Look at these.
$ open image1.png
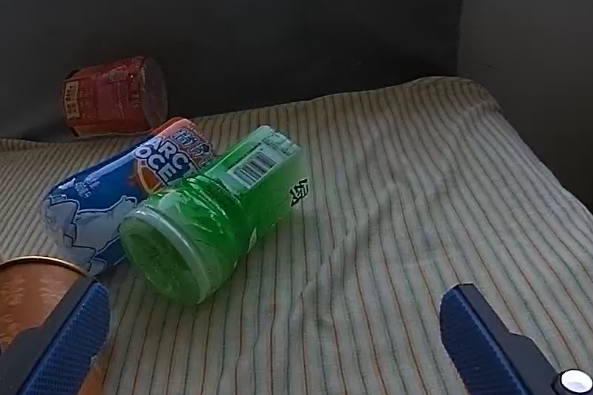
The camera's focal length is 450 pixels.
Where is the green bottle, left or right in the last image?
left
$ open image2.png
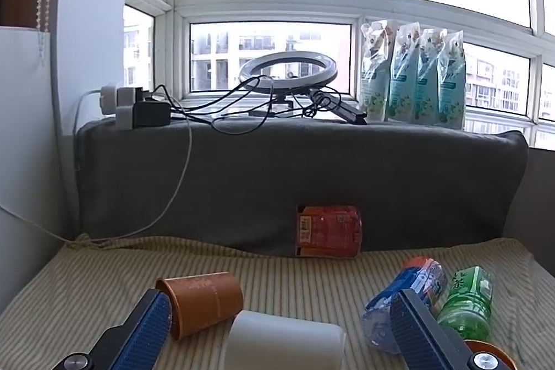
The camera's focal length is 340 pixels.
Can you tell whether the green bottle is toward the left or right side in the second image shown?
right
